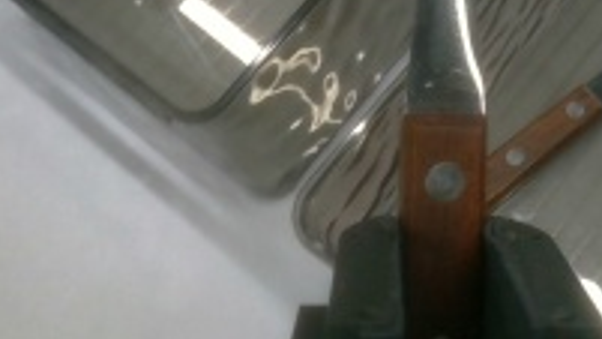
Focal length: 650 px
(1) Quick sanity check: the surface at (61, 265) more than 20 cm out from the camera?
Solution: yep
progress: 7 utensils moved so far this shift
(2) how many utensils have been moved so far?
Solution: 7 utensils
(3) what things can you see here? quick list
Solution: metal trays, two wooden-handled utensils, gripper fingers, white surface
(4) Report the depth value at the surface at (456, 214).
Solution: 8.3 cm
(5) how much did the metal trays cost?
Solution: can't tell from a photo
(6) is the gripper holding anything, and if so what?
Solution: a wooden-handled metal utensil
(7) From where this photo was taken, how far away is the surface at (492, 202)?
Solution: 22.2 cm
